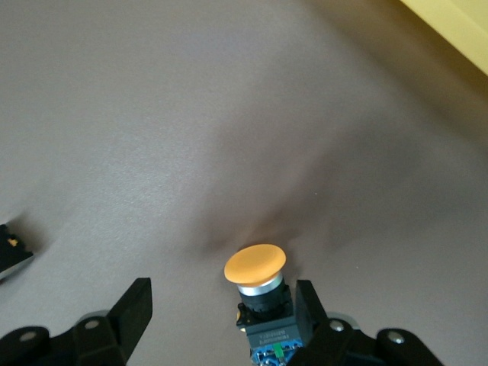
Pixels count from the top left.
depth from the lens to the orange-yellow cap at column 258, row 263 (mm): 176
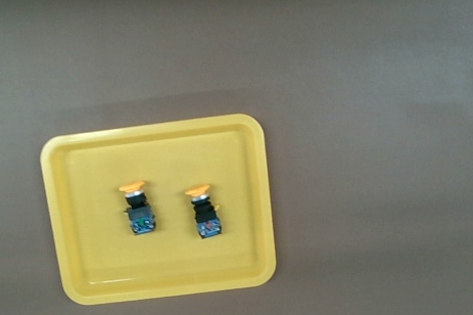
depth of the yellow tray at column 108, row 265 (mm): 641
